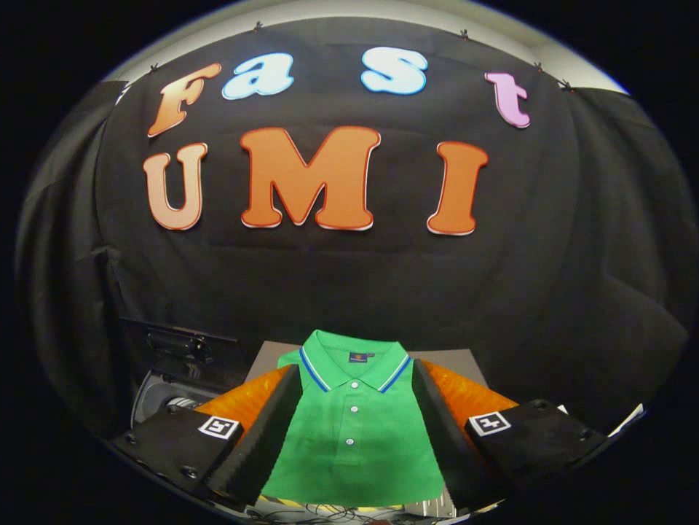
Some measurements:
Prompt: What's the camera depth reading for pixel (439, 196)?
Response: Roughly 64.1 centimeters from the viewpoint.

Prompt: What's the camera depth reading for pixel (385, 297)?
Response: Roughly 76.8 centimeters from the viewpoint.

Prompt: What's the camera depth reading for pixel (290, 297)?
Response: Roughly 76.2 centimeters from the viewpoint.

